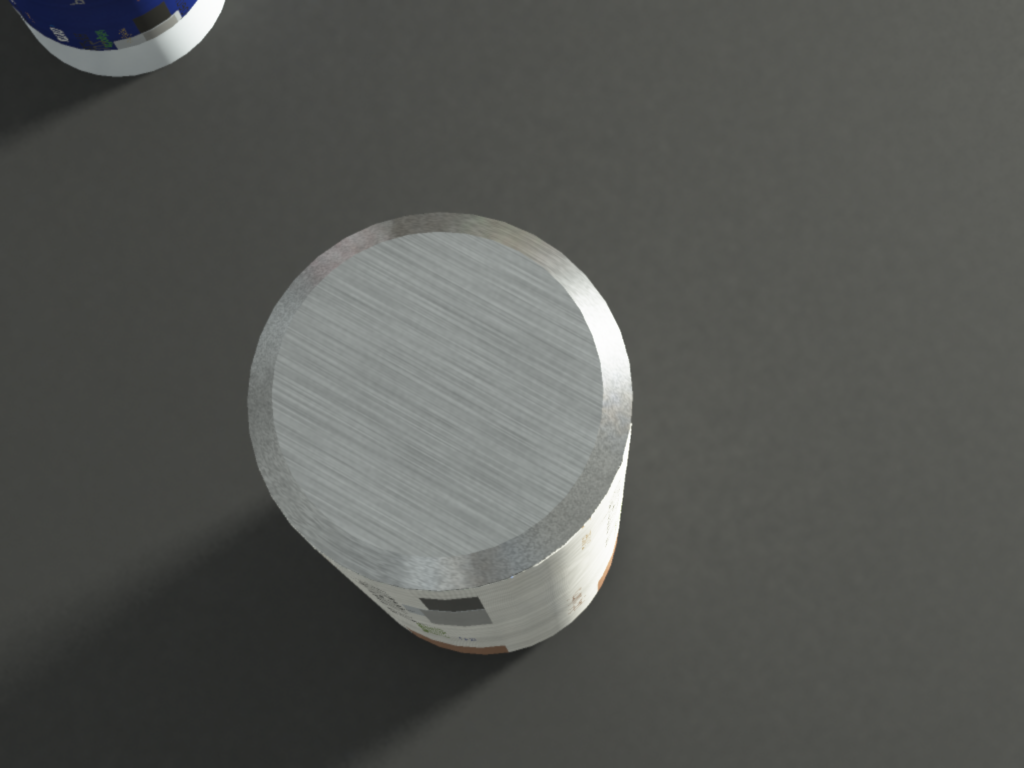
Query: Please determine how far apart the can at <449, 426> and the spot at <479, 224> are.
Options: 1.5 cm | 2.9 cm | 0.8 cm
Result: 2.9 cm
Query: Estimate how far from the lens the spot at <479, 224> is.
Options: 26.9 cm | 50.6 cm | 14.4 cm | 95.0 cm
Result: 26.9 cm
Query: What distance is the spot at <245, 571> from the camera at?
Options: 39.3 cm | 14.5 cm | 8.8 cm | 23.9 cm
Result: 39.3 cm
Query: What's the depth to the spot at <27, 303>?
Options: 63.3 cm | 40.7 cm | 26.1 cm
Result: 40.7 cm
